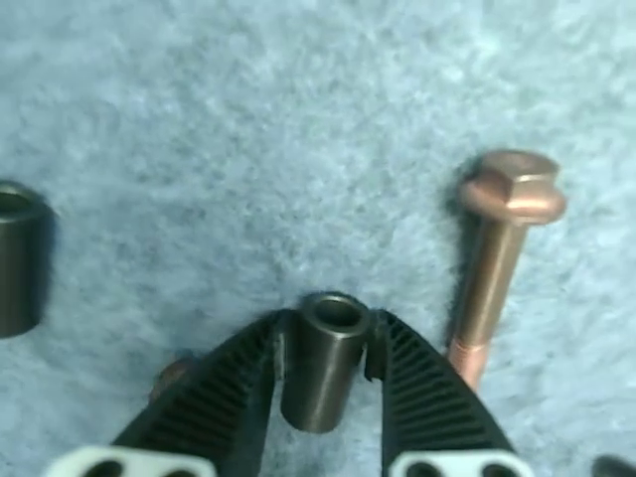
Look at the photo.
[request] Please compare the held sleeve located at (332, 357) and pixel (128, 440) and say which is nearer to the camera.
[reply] pixel (128, 440)
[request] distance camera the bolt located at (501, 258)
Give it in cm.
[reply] 9.6
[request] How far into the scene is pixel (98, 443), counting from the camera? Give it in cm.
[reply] 14.7
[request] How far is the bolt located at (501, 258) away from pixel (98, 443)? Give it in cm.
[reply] 13.8
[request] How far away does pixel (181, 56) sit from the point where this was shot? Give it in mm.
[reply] 88
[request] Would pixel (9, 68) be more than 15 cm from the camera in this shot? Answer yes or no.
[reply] No
